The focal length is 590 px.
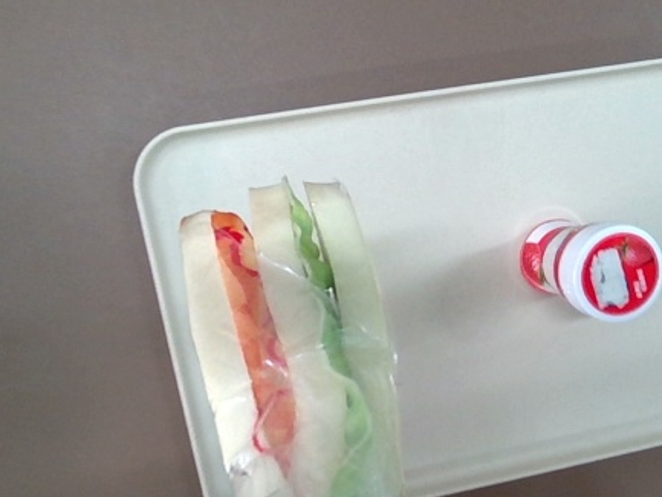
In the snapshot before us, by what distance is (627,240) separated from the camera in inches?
12.37

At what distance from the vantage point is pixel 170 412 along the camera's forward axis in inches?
15.01

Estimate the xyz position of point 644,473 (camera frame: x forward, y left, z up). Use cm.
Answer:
(41.4, -23.2, -16.6)

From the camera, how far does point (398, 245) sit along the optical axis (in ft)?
1.255

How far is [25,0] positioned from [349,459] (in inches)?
13.63

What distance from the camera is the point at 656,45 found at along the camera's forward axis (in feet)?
1.272

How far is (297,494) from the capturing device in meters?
0.116

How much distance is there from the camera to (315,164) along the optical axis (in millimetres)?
373

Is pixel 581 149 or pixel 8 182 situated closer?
pixel 8 182

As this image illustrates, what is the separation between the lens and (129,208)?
0.369 meters

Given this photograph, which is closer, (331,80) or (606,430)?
(331,80)

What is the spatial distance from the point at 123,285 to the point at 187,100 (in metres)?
0.119

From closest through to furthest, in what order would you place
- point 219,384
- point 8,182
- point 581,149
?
point 219,384
point 8,182
point 581,149

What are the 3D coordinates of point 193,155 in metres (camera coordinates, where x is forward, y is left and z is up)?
(0.367, 0.082, 0.056)

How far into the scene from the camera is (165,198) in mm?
368

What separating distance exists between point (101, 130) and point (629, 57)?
0.337 metres

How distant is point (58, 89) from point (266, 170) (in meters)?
0.128
